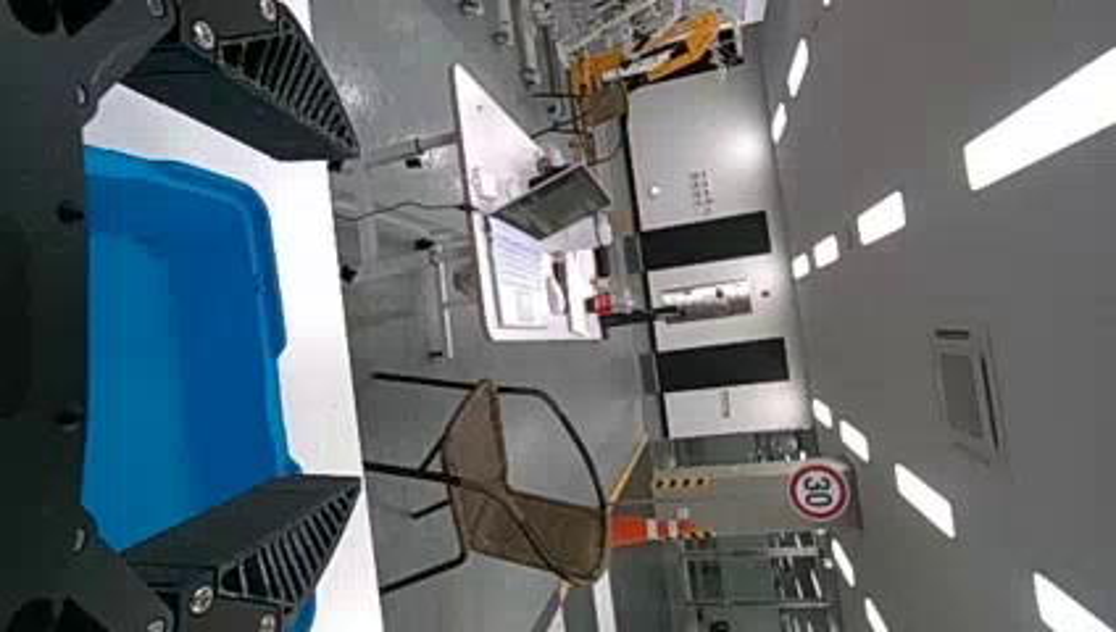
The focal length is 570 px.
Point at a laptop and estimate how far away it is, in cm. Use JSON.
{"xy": [559, 204], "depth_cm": 135.3}
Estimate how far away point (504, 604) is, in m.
2.78
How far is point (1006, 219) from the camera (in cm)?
309.4
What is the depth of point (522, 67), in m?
4.37
